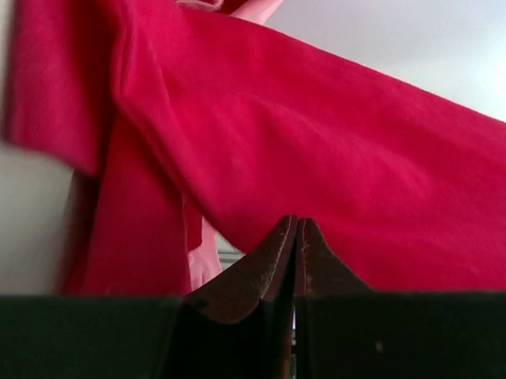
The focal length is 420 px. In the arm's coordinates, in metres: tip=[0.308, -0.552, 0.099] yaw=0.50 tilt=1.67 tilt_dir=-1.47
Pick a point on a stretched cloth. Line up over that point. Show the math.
Stretched cloth: pixel (403, 161)
Going straight down, the gripper lands at: (136, 217)
Offset right in the image ≈ -0.023 m (measured parallel to the ground, though from here the point appears right of the landing spot)
Offset up in the image ≈ -0.036 m (measured parallel to the ground, though from here the point appears above the landing spot)
Image right, in the arm's axes = (cos(yaw), sin(yaw)) = (cos(0.50), sin(0.50)) = (0.878, 0.479)
Image up, in the arm's axes = (-sin(yaw), cos(yaw)) = (-0.479, 0.878)
Move = offset right · image right + offset up · image up = -0.023 · (0.878, 0.479) + (-0.036) · (-0.479, 0.878) = (-0.003, -0.043) m
Target = tip + move = (0.308, -0.552) + (-0.003, -0.043) = (0.305, -0.595) m
Distance to move = √((-0.003)² + (-0.043)²) = 0.043 m
Already lined up (within 0.02 m)? 0.043 ≥ 0.02, so no
